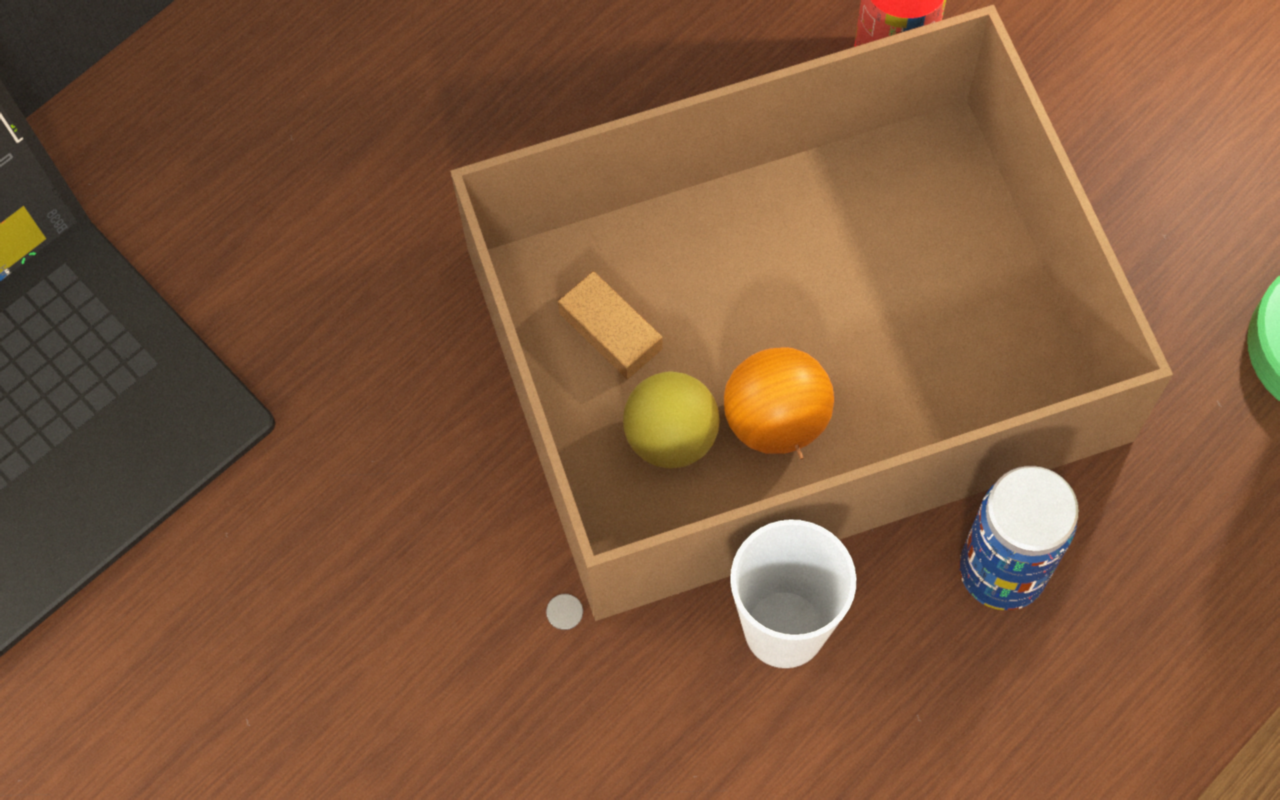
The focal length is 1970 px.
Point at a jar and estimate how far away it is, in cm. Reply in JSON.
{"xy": [1018, 537], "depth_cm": 122.8}
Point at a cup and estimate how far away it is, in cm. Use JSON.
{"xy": [791, 590], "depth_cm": 134.5}
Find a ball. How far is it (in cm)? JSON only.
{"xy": [671, 420], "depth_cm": 133.2}
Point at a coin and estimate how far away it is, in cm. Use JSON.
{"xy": [564, 611], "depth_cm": 135.0}
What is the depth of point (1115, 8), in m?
1.528
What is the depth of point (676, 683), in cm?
133.1
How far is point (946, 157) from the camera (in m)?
1.477
